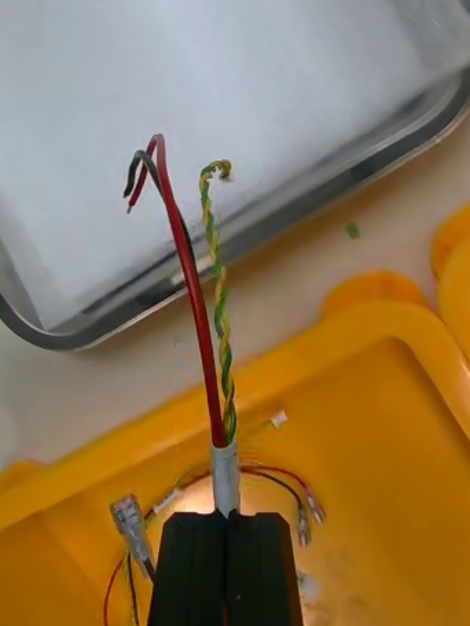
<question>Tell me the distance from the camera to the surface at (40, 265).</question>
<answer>11.3 inches.</answer>
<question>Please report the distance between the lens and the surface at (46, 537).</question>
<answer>14.2 inches.</answer>
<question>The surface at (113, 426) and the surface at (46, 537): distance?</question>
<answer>3.8 inches.</answer>
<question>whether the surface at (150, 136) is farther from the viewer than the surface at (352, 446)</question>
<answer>No.</answer>
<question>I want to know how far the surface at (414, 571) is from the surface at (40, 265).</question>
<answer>10.6 inches.</answer>
